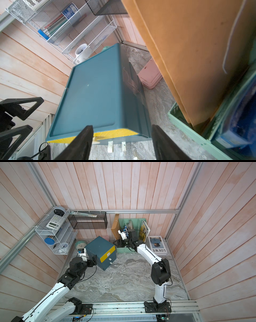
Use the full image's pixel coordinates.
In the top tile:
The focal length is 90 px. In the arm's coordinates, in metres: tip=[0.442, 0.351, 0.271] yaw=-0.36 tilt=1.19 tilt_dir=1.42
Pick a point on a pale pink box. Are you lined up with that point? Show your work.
Pale pink box: pixel (150, 75)
Where the gripper would land, going straight down: (133, 134)
Gap right in the picture ≈ 0.018 m
Gap up in the picture ≈ 0.228 m
Picture right, in the arm's axes = (cos(yaw), sin(yaw)) = (cos(-0.36), sin(-0.36)) = (0.936, -0.352)
Picture up, in the arm's axes = (-sin(yaw), cos(yaw)) = (0.352, 0.936)
Move = gap right × picture right + gap up × picture up = 0.018 × (0.936, -0.352) + 0.228 × (0.352, 0.936) = (0.097, 0.207) m
Target = tip + move = (0.442, 0.351) + (0.097, 0.207) = (0.539, 0.558) m
Distance to move = √(0.097² + 0.207²) = 0.229 m
Lined up (within 0.02 m)? 0.229 ≥ 0.02, so no
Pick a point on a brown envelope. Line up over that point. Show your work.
Brown envelope: pixel (193, 55)
Where the gripper would land, going straight down: (133, 134)
Gap right in the picture ≈ 0.096 m
Gap up in the picture ≈ 0.075 m
Picture right, in the arm's axes = (cos(yaw), sin(yaw)) = (cos(-0.36), sin(-0.36)) = (0.936, -0.352)
Picture up, in the arm's axes = (-sin(yaw), cos(yaw)) = (0.352, 0.936)
Move = gap right × picture right + gap up × picture up = 0.096 × (0.936, -0.352) + 0.075 × (0.352, 0.936) = (0.116, 0.036) m
Target = tip + move = (0.442, 0.351) + (0.116, 0.036) = (0.558, 0.387) m
Distance to move = √(0.116² + 0.036²) = 0.121 m
Lined up before moving (within 0.02 m)? 0.121 ≥ 0.02, so no
